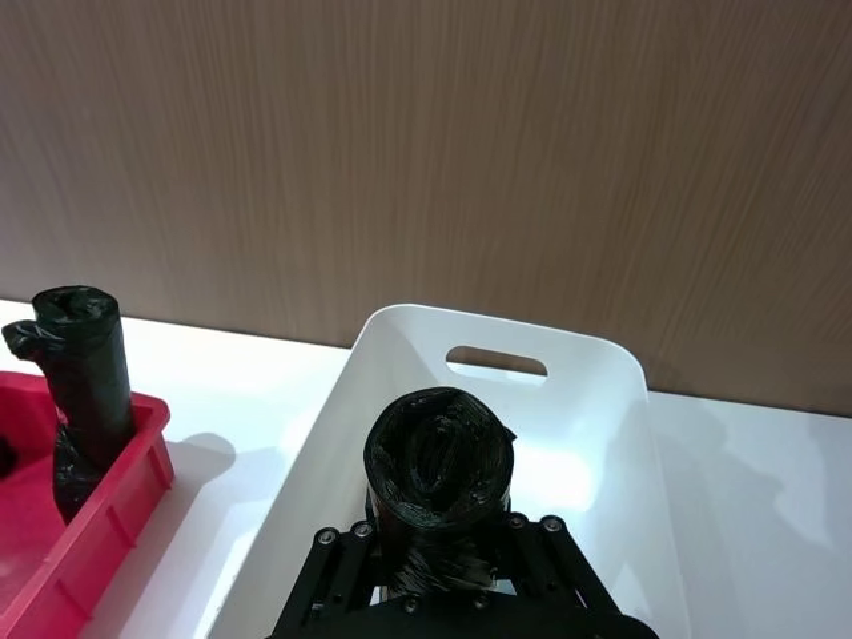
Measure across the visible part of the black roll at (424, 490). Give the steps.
Actual span ≈ 3.3 cm
Endpoints: (369, 490), (507, 490)
Span in the image = 507 − 369 = 138 px
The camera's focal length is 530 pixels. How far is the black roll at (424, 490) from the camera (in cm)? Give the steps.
Distance from the camera = focal length × actual span ÷ span in the image = 530 × 3.3 ÷ 138 = 12.7 cm
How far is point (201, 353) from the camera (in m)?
0.516
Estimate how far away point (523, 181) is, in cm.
40.3
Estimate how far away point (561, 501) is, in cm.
39.9
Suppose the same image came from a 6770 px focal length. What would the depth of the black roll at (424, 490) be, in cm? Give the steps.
Distance from the camera = focal length × actual span ÷ span in the image = 6770 × 3.3 ÷ 138 = 161.9 cm
